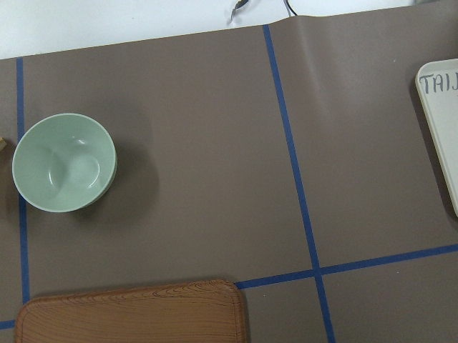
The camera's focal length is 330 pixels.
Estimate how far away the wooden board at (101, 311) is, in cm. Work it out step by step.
Real span ≈ 29.3 cm
Edges: (20, 311), (243, 311)
Apparent span = 243 − 20 = 223 px
Distance = focal length × real span ÷ apparent span = 330 × 29.3 ÷ 223 = 43.4 cm
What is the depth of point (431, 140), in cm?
50.8
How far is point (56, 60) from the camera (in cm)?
53.0
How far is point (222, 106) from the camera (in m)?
0.517
